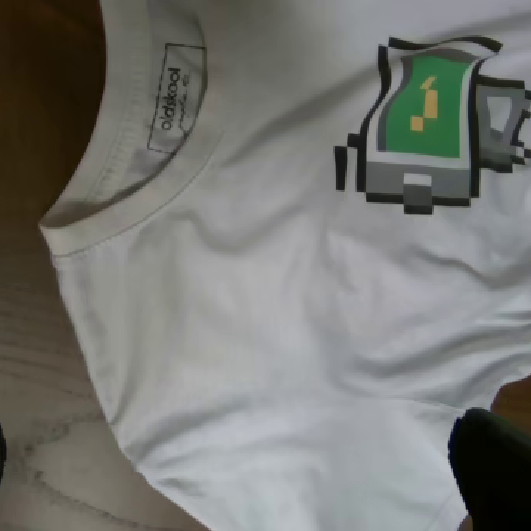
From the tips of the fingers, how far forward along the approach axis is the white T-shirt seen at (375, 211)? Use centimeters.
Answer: 20.4cm.
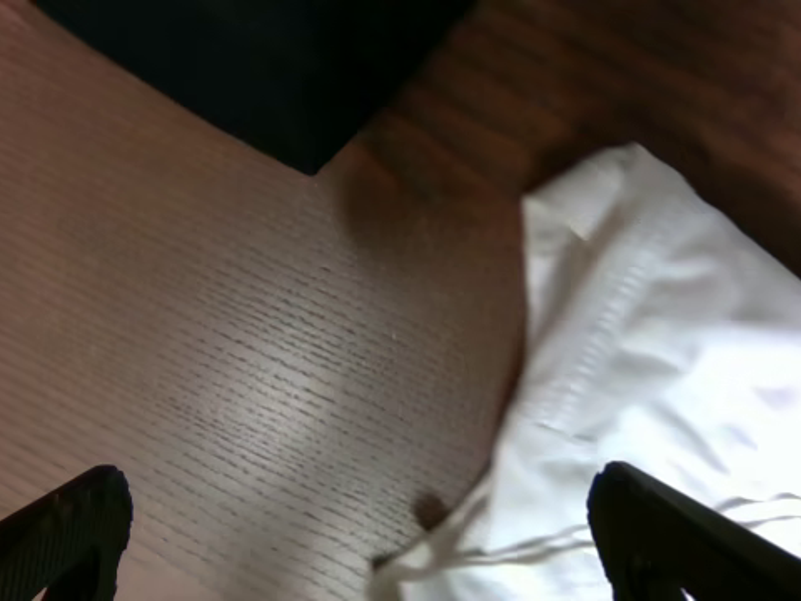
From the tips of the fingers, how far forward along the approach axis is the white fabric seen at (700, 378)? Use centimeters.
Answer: 7.7cm.
